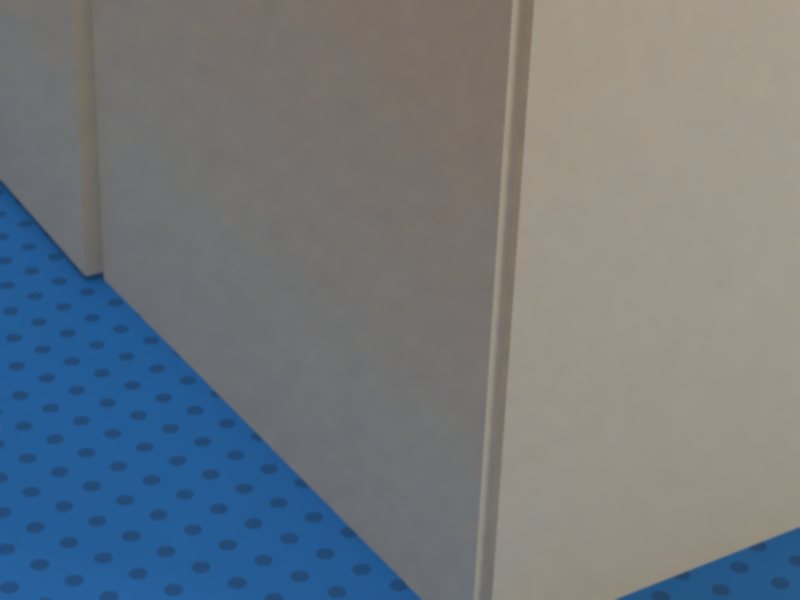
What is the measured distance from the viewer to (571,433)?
0.726m

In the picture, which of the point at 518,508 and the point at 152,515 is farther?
the point at 152,515

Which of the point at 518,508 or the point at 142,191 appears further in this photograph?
the point at 142,191

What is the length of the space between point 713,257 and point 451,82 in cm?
12.2

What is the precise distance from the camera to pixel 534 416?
0.711 m

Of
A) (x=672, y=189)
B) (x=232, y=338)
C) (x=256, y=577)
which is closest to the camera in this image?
(x=672, y=189)

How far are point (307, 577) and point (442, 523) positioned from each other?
0.068 m

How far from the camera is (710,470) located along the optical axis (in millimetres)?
778

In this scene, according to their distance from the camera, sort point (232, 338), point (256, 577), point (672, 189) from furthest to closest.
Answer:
point (232, 338), point (256, 577), point (672, 189)

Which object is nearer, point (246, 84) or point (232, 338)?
point (246, 84)

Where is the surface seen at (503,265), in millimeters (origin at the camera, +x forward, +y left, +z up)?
(676, -34, 11)

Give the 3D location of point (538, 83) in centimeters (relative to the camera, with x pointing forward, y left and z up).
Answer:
(64.3, -4.3, 6.7)

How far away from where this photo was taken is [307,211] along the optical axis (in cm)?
77.9

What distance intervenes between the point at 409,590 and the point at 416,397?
85mm

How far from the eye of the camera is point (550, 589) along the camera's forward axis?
0.758 meters

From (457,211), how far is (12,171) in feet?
1.349

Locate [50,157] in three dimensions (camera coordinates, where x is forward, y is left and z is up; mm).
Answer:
(979, 165, 67)

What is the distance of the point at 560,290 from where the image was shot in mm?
690

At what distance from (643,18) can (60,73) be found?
36.6 cm

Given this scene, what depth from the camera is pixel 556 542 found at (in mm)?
748

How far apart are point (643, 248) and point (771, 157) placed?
58 millimetres

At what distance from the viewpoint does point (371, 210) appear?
736mm

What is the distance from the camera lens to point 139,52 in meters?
0.877
